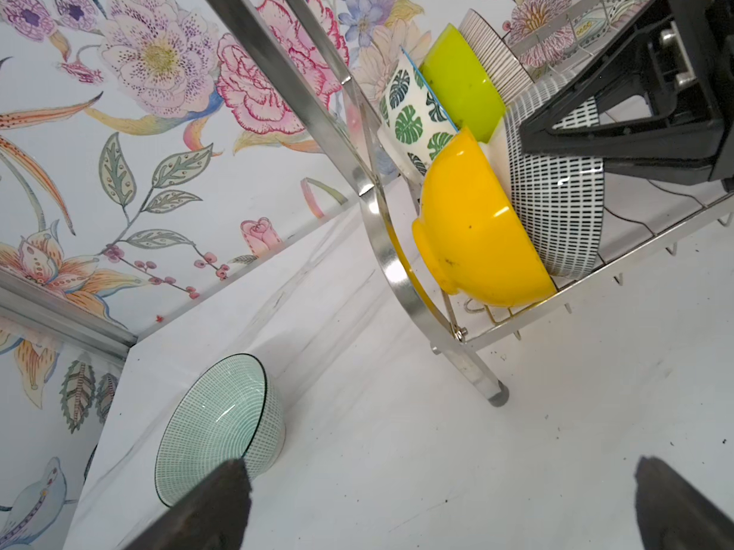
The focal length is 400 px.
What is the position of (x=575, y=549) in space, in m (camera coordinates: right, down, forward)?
(0.117, 0.143, 0.212)

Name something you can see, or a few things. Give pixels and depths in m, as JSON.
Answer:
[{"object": "orange-yellow bowl", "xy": [477, 236], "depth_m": 0.199}, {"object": "pink radial-striped bowl", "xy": [489, 47], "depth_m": 0.263}, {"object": "lime green bowl", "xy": [461, 84], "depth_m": 0.274}, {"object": "black white bowl", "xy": [557, 205], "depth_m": 0.180}, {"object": "green-leaf white bowl", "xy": [408, 121], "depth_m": 0.288}]

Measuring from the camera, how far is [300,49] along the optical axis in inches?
18.15

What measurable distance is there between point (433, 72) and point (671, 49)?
0.172 metres

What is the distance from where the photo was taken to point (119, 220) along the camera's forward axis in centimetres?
57.9

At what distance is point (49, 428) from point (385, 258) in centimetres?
58.4

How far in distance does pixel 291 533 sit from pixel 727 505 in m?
0.291

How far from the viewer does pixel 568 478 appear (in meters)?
0.231

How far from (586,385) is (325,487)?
0.697 ft

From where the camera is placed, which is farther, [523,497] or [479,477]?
[479,477]

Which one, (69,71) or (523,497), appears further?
(69,71)

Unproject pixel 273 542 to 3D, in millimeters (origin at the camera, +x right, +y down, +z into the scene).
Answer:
(-66, 191, 337)

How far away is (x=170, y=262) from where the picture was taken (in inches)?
24.73

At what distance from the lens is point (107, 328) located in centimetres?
68.2

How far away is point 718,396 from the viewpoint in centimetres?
20.1

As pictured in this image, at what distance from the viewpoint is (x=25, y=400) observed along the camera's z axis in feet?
1.943

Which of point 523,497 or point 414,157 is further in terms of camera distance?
point 414,157

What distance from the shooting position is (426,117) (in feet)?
0.915
